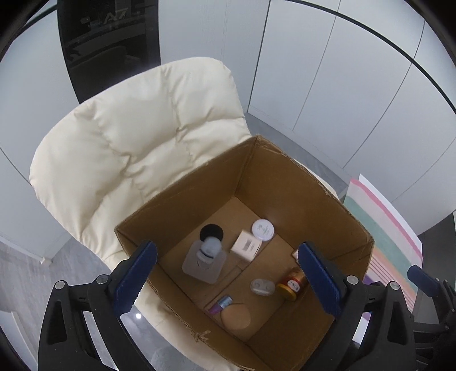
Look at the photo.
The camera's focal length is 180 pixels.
The z-distance from the camera to the small purple tube near x=221, y=304 is 313 millimetres.
For the open cardboard box near x=336, y=205 versus the white round tin near x=263, y=230, the deeper object is the white round tin.
The red-gold can near x=292, y=284 and the open cardboard box near x=336, y=205 sit about 191 millimetres from each other.
The real-world width of the cream cube box near x=246, y=245 is close to 53 millimetres.
From the grey cap near x=211, y=247 to the cream cube box near x=246, y=245 it is 76 millimetres.
The vector from the white round tin near x=263, y=230 to the tan puff near x=236, y=317 has a length of 214 millimetres.
